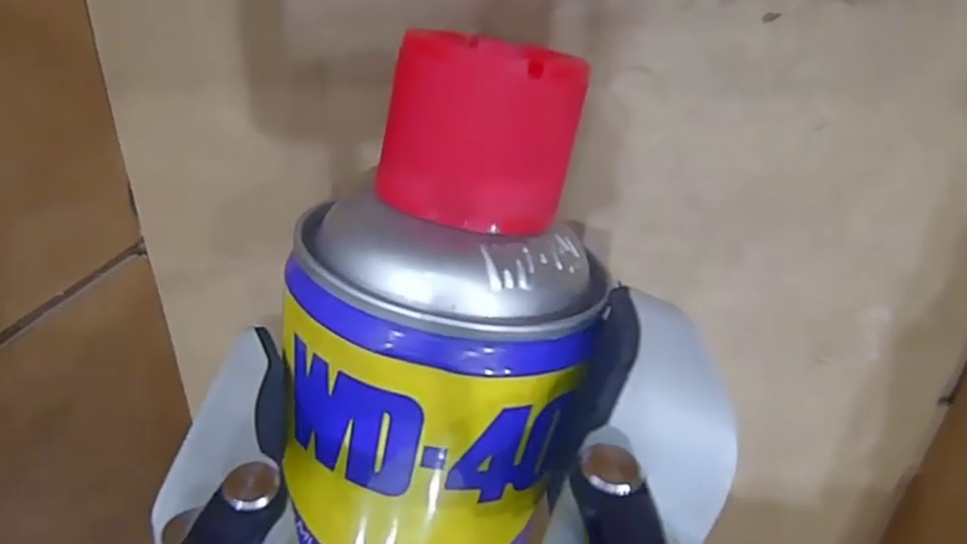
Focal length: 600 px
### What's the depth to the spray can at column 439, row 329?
It's 8.8 centimeters away.

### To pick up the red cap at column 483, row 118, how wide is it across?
2.9 centimeters

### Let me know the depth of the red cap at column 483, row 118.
It's about 8.4 centimeters away.

